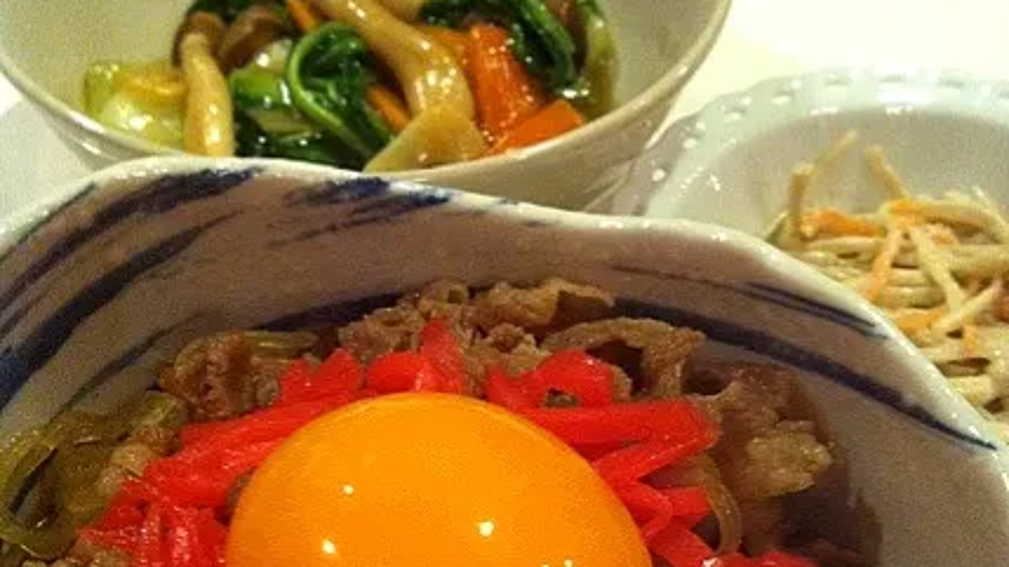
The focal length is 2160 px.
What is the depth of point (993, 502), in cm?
22.4
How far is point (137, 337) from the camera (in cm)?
24.4
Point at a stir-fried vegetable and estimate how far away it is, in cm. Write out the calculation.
Pixel: (365, 62)
Edges: (88, 71), (615, 52)
Size in the image = sqrt((615 - 88)^2 + (71 - 52)^2) = 527 px
Actual size: about 8.3 cm
Depth = focal length * actual size / size in the image = 2160 * 8.3 / 527 = 34.0 cm
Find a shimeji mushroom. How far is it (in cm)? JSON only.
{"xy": [386, 41], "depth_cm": 34.1}
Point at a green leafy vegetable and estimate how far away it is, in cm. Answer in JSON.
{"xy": [513, 15], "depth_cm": 34.7}
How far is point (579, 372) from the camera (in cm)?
23.5
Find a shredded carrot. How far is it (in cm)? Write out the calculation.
Pixel: (497, 81)
Edges: (480, 22), (511, 128)
Size in the image = sqrt((511 - 480)^2 + (128 - 22)^2) = 110 px
Actual size: about 1.7 cm
Depth = focal length * actual size / size in the image = 2160 * 1.7 / 110 = 33.4 cm
